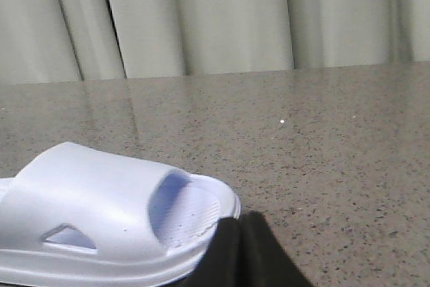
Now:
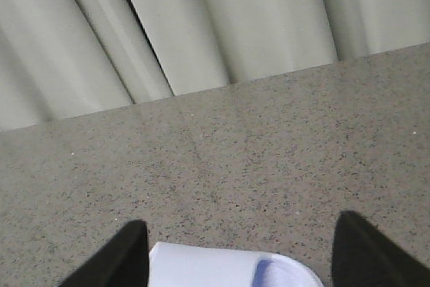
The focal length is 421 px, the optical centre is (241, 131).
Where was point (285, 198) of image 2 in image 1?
[217, 151]
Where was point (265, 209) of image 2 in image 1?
[195, 157]
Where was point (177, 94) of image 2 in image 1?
[129, 77]
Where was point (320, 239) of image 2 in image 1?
[245, 180]
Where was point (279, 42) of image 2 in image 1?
[240, 41]
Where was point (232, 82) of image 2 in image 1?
[188, 73]
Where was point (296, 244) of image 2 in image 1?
hidden
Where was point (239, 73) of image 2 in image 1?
[196, 68]
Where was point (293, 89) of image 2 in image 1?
[246, 82]
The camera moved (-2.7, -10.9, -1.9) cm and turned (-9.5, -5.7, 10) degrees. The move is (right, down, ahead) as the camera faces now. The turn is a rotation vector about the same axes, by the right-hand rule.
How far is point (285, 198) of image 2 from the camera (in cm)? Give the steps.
Same point in image 1: (217, 151)
Lens distortion: small
Corrected for the turn = (217, 151) rotated by (9.5, 5.7, -10) degrees = (257, 81)
Parallax in y = 81 - 198 = -117 px
Pixels from centre = 81 - 131 = -50 px
Depth = (focal length * move down - pixels from centre * move ahead) / parallax = (421 * (-10.9) - (-50) * (-1.9)) / (-117) = (-4588.9 - 95) / (-117) = -4683.9 / (-117) = 40.0 cm
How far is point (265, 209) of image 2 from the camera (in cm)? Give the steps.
Same point in image 1: (195, 157)
Lens distortion: small
Corrected for the turn = (195, 157) rotated by (9.5, 5.7, -10) degrees = (236, 91)
Parallax in y = 91 - 209 = -118 px
Pixels from centre = 91 - 131 = -40 px
Depth = (focal length * move down - pixels from centre * move ahead) / parallax = (421 * (-10.9) - (-40) * (-1.9)) / (-118) = (-4588.9 - 76) / (-118) = -4664.9 / (-118) = 39.5 cm
